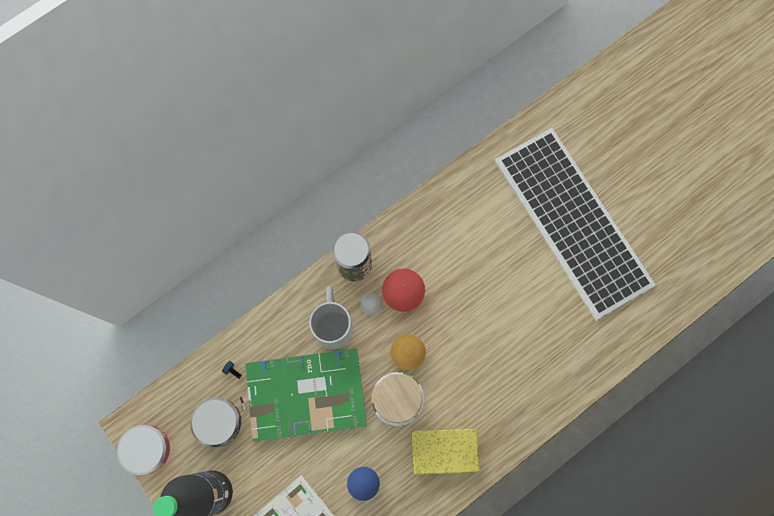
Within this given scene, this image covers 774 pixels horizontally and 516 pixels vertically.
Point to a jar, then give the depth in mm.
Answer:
[397, 399], 1314 mm

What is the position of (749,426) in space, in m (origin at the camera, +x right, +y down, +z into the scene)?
(0.576, 0.268, 1.250)

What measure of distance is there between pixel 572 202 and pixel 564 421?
40.4 centimetres

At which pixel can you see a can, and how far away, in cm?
(215, 422), 137.4 cm

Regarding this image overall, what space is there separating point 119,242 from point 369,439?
0.725 metres

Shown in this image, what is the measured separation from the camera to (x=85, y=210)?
1.497 m

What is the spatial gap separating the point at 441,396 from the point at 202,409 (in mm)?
423

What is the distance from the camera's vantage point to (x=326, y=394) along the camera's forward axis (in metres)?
1.397

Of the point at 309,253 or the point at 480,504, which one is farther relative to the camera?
the point at 309,253

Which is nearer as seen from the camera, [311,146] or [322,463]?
[322,463]

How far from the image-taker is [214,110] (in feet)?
4.927

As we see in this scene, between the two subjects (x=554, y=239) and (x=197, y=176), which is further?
(x=197, y=176)

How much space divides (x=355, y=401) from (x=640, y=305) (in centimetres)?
55.3

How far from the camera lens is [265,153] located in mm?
1829

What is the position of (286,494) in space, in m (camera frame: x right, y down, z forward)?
(-0.175, 0.413, 1.371)

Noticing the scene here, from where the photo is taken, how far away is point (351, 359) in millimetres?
1411

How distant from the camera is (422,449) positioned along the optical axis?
53.78 inches

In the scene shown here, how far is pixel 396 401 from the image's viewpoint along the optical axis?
4.310 ft

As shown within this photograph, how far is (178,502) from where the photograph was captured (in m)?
1.116
